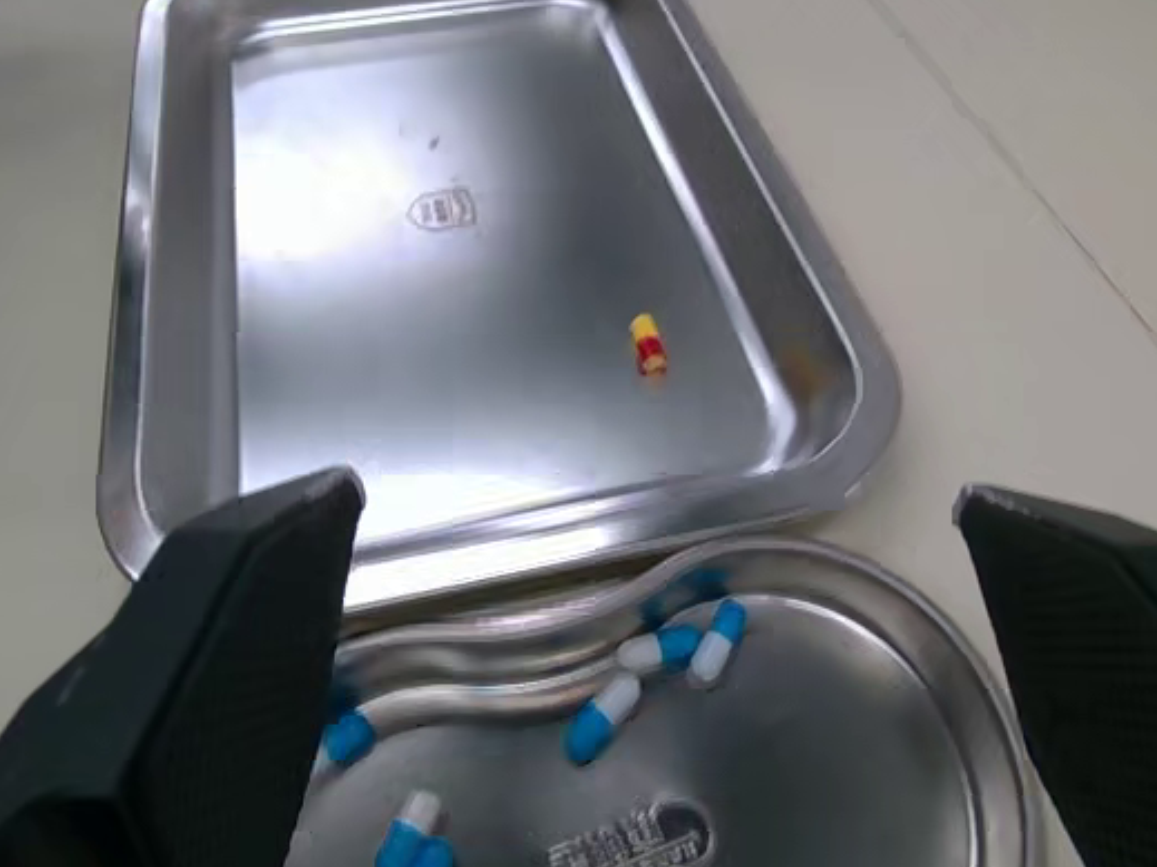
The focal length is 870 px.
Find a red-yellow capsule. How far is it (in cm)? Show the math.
Position in the image: (647, 346)
Endpoints: (643, 313), (654, 376)
Size in pixels = sqrt((654 - 643)^2 + (376 - 313)^2) = 64 px
Real size ≈ 2.1 cm
Depth = focal length * real size / size in pixels = 870 * 2.1 / 64 = 28.5 cm
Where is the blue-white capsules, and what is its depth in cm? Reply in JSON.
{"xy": [652, 651], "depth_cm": 20.8}
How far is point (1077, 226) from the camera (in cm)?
31.4
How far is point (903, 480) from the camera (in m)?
0.25
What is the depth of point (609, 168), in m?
0.32
